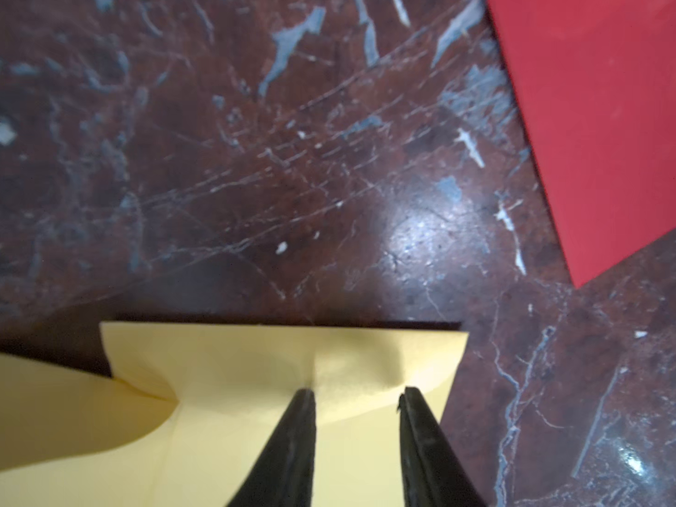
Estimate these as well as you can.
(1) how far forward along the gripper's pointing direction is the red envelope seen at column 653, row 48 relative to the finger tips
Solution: 26 mm.
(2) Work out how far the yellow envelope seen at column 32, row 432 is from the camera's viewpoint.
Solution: 70 mm.
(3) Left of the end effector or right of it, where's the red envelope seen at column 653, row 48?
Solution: Right.
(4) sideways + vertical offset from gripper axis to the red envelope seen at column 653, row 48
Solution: Right 74 mm and up 91 mm.
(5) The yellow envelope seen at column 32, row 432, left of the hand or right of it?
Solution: Left.
